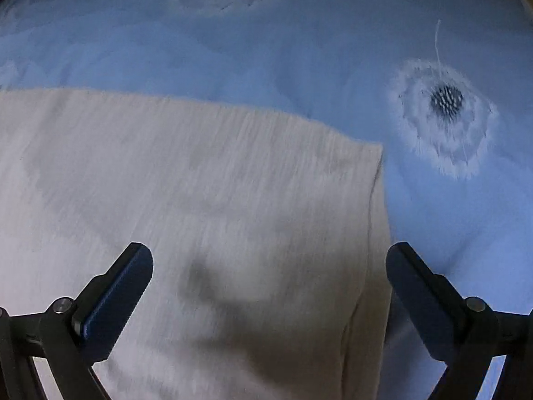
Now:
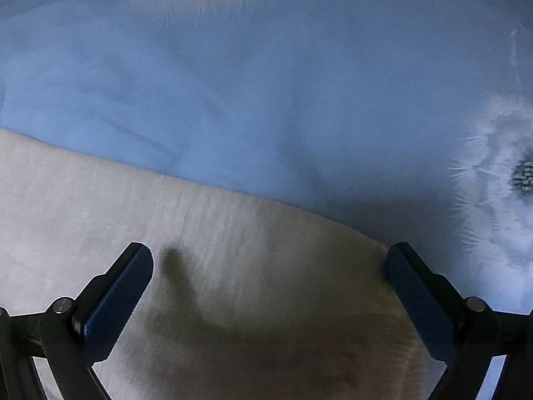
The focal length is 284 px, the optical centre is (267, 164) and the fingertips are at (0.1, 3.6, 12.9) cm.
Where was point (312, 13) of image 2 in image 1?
[292, 18]
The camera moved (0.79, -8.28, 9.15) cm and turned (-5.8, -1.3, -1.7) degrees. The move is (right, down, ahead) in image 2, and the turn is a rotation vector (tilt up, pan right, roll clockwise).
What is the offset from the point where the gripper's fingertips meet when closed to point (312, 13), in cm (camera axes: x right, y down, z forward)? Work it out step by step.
Same point in image 1: (292, 18)
Lens distortion: too large to triangulate
Depth ≈ 17.2 cm
Right of the camera ≈ 3.1 cm
Down from the camera ≈ -10.3 cm
Offset = (right, down, depth) − fingertips = (3.1, -10.3, 17.2) − (0.1, 3.6, 12.9) = (3.0, -13.9, 4.3) cm
Is that point where the fingertips would close? no
